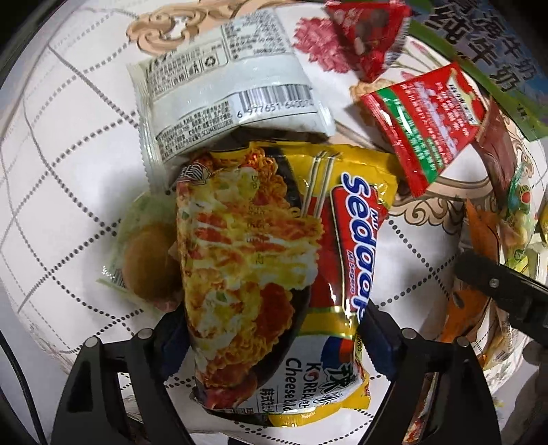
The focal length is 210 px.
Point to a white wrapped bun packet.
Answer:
(222, 92)

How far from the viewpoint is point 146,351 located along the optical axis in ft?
0.199

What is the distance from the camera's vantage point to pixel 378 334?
0.075 m

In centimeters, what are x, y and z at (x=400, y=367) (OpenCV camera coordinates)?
(4.3, 4.6, 5.5)

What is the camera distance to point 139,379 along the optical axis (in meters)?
0.045

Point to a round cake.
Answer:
(147,260)

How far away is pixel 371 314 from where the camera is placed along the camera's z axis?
8.7cm

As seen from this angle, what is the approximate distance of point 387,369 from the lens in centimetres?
6.3

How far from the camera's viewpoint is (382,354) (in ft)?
0.226

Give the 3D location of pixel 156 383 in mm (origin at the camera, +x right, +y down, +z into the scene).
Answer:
(-38, 46, 46)

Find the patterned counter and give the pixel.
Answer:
[69,171]

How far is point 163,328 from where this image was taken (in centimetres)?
7.6

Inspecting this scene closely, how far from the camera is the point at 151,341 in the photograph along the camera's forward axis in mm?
66
